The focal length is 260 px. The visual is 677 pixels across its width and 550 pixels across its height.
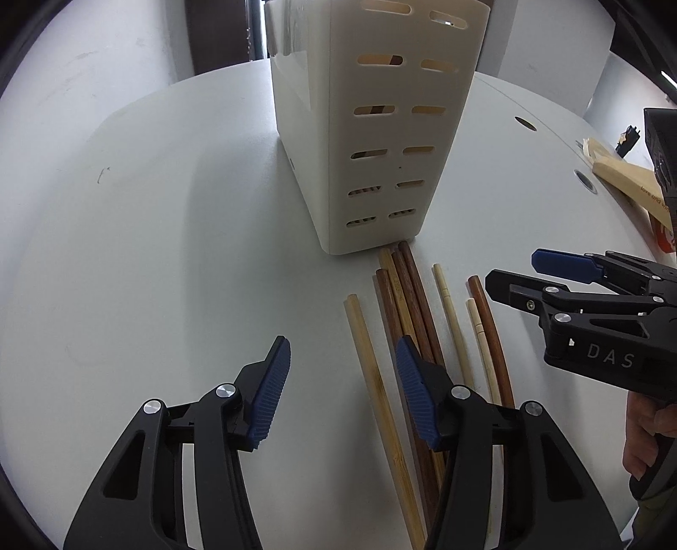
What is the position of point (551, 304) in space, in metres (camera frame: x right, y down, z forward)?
(0.090, 0.011, 0.084)

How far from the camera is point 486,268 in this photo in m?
0.184

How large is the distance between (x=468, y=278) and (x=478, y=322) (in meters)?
0.035

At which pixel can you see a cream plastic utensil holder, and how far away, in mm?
(372,127), 101 mm

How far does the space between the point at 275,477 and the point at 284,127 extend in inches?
10.38

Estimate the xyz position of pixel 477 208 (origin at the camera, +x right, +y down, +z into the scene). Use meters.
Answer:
(0.129, -0.067, 0.217)

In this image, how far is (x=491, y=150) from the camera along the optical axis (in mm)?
284

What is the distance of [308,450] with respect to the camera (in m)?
0.118

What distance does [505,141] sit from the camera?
0.309 m

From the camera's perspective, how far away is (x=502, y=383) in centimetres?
13.8

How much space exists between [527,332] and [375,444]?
0.453 ft

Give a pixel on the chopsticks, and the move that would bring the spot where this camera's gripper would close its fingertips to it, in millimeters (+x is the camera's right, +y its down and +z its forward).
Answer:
[402, 313], offset (38, -13, 29)

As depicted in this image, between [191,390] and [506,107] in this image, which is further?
[506,107]

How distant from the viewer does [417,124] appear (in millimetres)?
103

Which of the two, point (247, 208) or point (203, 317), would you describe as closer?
point (203, 317)

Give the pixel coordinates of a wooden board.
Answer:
(626, 185)

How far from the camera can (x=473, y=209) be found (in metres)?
0.216

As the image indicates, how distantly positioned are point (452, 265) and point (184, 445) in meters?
0.220

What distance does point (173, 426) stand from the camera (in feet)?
0.198

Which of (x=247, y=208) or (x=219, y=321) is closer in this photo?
(x=219, y=321)
